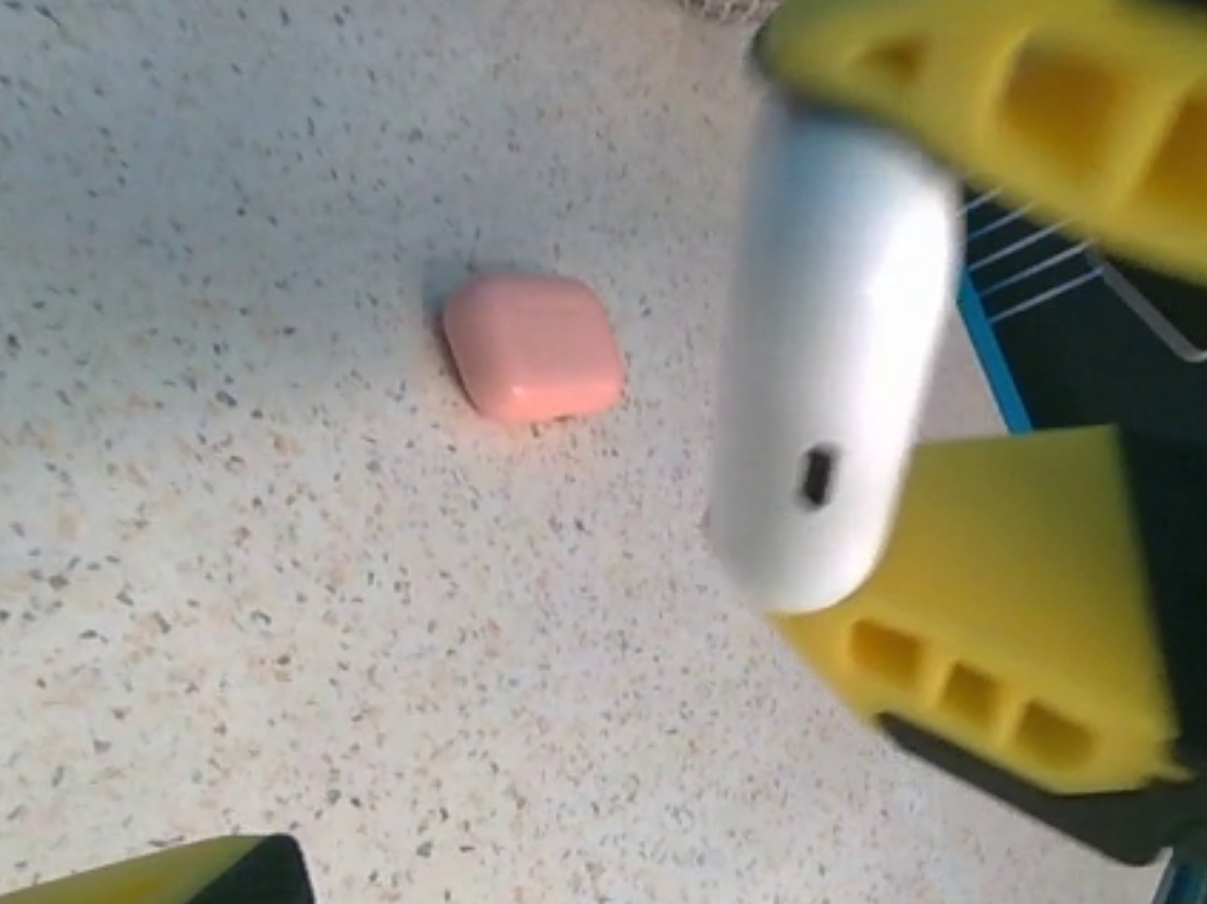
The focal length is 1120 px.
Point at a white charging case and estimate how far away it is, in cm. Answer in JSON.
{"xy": [826, 352], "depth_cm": 10.4}
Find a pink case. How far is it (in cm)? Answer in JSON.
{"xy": [532, 349], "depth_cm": 31.5}
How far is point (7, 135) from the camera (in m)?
0.234
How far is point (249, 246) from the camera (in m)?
0.274
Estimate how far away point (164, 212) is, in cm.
25.8
